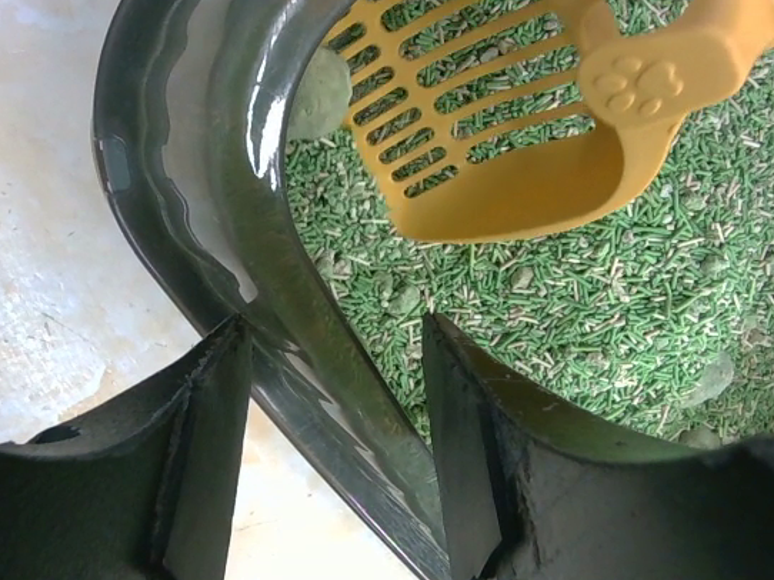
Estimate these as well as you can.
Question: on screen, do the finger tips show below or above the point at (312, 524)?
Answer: above

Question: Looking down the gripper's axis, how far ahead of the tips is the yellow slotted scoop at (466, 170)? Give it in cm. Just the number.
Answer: 7

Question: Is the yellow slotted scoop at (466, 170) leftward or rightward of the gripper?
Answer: right

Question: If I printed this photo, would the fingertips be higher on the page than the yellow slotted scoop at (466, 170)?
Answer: no

